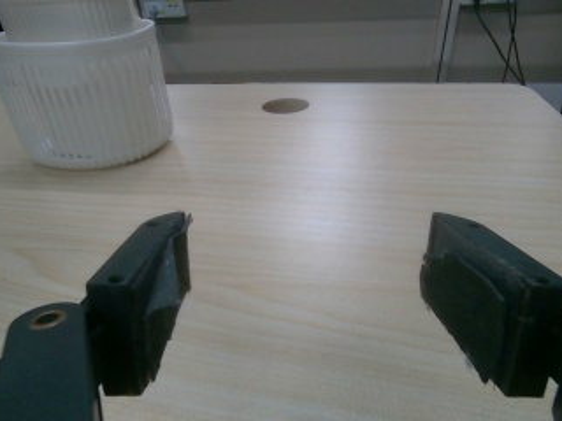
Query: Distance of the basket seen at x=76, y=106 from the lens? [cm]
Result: 26.9 centimetres from the camera.
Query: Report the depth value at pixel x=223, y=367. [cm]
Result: Estimated at 15.0 centimetres.
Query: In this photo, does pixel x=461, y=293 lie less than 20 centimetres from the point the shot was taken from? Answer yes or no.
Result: yes
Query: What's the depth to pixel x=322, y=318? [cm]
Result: About 16.8 centimetres from the camera.
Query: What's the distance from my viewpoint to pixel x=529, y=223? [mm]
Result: Pixel x=529, y=223 sits about 217 millimetres away.
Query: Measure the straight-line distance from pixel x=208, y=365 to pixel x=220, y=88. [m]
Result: About 0.388 metres.
